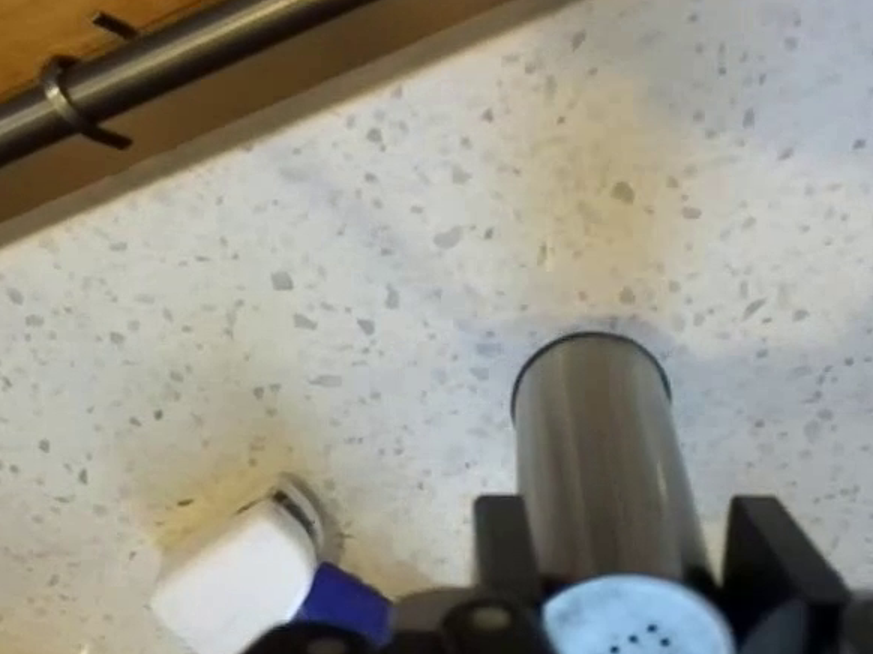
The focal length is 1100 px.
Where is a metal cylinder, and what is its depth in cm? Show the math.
Position in the image: (600, 461)
Edge pixels: (517, 485), (678, 448)
Size in the image = √((678 - 517)² + (485 - 448)²) = 165 px
True size ≈ 2.8 cm
Depth = focal length · true size / size in the image = 1100 · 2.8 / 165 = 18.7 cm
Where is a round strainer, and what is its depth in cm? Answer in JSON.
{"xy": [639, 633], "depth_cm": 15.7}
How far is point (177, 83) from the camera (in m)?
0.295
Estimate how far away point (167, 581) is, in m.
0.266
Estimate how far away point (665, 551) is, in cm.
16.2
